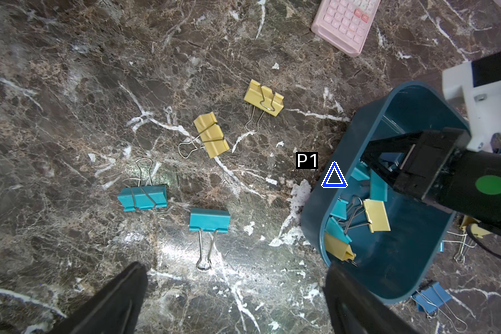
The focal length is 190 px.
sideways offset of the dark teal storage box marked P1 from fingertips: right: 0.126 metres
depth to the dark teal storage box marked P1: 0.235 metres
